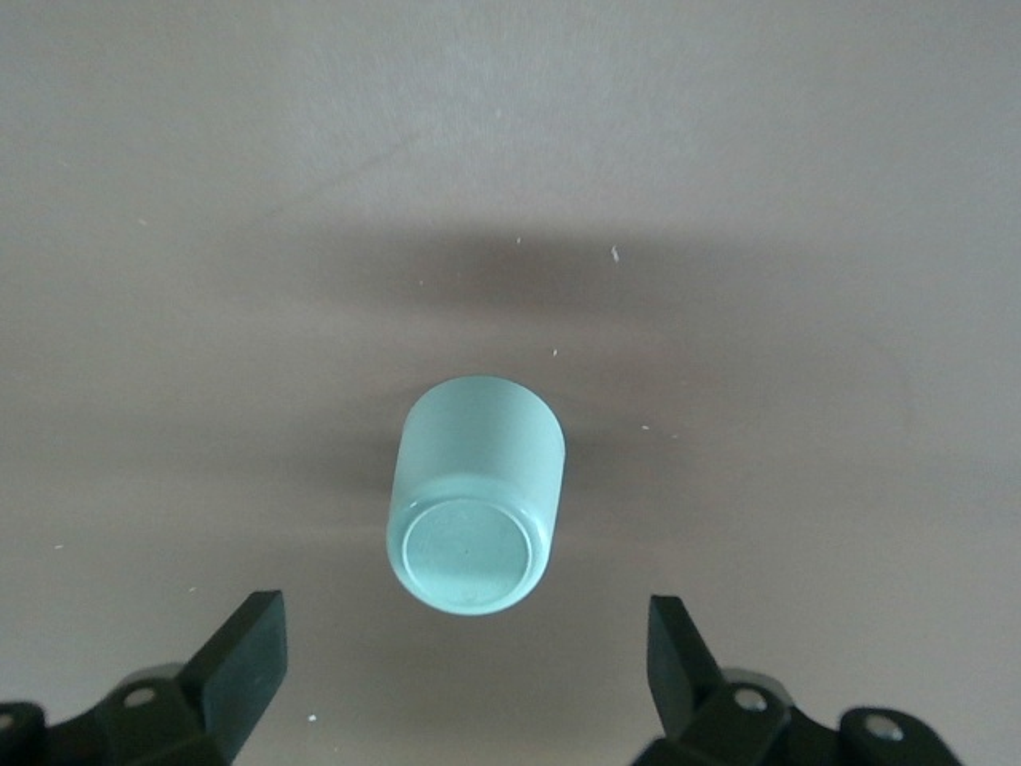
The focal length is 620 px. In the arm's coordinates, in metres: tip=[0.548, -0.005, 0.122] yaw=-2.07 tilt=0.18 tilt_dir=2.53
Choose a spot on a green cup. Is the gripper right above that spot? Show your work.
Green cup: at (476, 497)
Going straight down, the gripper lands at: (483, 525)
Error right in the picture ≈ -0.002 m
Error up in the picture ≈ 0.012 m
Picture right, in the arm's axes = (cos(yaw), sin(yaw)) = (cos(-2.07), sin(-2.07)) = (-0.479, -0.878)
Picture up, in the arm's axes = (-sin(yaw), cos(yaw)) = (0.878, -0.479)
Move = error right * picture right + error up * picture up = -0.002 * (-0.479, -0.878) + 0.012 * (0.878, -0.479) = (0.011, -0.004) m
Target = tip + move = (0.548, -0.005) + (0.011, -0.004) = (0.559, -0.009) m
Length of the move = sqrt(0.011^2 + (-0.004)^2) = 0.012 m
Lined up (within 0.02 m)? 0.012 < 0.02, so yes
